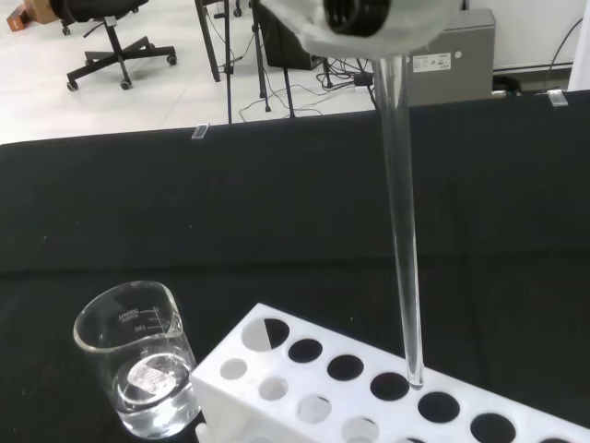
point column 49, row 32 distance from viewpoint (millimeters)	4510
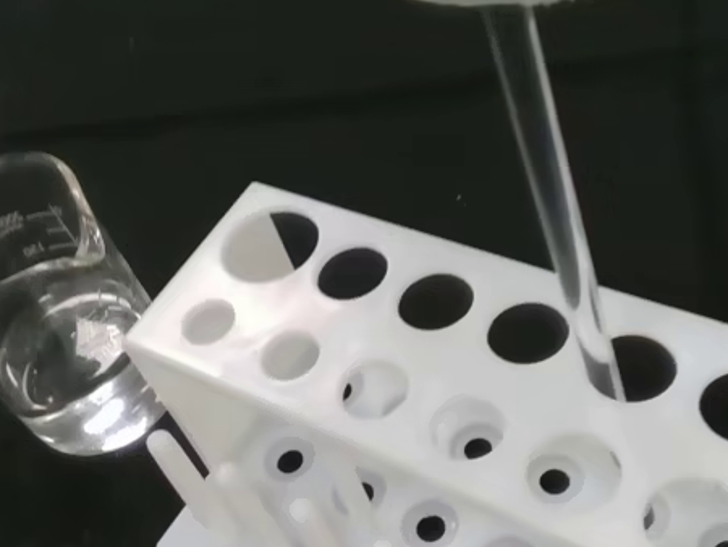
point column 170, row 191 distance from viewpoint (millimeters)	471
